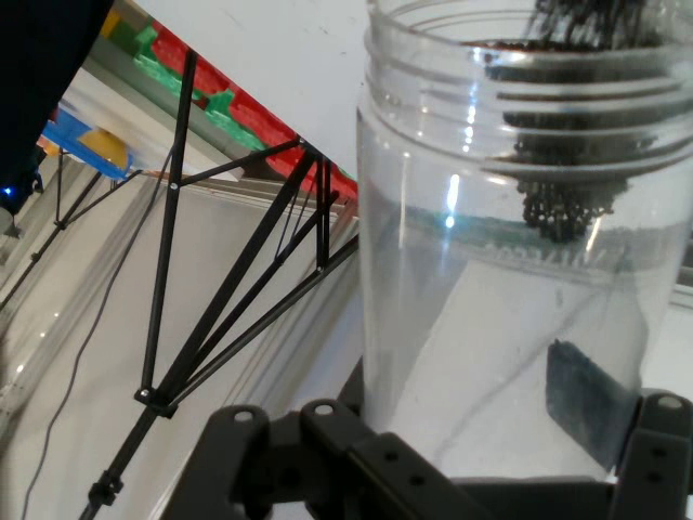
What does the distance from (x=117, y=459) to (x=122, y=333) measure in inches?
49.74

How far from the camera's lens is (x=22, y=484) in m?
2.086

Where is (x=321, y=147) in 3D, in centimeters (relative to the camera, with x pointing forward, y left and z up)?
(83.8, 3.3, 14.4)

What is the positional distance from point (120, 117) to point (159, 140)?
11.4 centimetres

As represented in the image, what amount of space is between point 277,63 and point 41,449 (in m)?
1.908

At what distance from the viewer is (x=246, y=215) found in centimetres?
192.9

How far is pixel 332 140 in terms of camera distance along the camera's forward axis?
77.5 cm

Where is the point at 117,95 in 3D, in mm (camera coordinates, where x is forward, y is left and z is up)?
(1308, 453, 326)

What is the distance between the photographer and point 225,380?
1.357m

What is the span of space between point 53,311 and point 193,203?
36.73 inches

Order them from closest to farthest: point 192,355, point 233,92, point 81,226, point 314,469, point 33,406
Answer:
point 314,469 < point 192,355 < point 233,92 < point 33,406 < point 81,226

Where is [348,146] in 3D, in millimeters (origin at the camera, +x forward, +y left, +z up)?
(764, -2, 133)

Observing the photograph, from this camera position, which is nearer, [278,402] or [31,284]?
[278,402]

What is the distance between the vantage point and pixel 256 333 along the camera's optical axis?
0.913 m

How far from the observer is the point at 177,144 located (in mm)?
971

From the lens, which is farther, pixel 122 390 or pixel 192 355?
pixel 122 390

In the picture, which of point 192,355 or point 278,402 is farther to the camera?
point 278,402

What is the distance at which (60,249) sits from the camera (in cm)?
318.0

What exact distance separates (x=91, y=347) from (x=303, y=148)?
159.4 cm

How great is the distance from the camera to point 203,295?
1.877 m

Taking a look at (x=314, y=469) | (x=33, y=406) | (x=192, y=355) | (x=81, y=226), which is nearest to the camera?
(x=314, y=469)

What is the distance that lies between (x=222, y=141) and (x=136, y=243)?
1.274m

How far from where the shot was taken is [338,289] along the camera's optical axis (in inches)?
48.25
